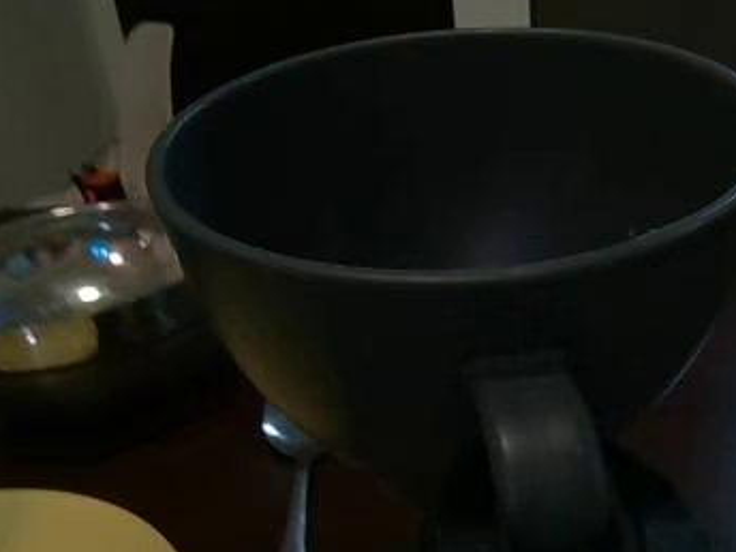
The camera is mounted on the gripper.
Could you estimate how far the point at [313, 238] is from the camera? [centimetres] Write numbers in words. Sixteen centimetres
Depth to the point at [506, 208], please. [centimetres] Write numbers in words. Seventeen centimetres
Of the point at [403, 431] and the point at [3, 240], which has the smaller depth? The point at [403, 431]
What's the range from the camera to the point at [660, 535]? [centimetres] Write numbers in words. Eight centimetres
